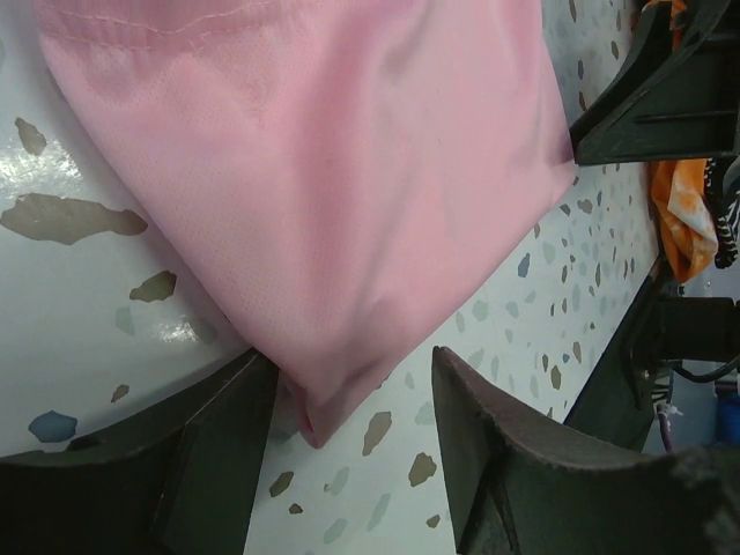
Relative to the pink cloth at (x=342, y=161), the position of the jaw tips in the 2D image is lower.
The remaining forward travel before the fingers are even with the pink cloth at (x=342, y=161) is 52 millimeters.
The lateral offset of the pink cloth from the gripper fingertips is 3 millimeters to the left.
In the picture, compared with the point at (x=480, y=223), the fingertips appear lower.
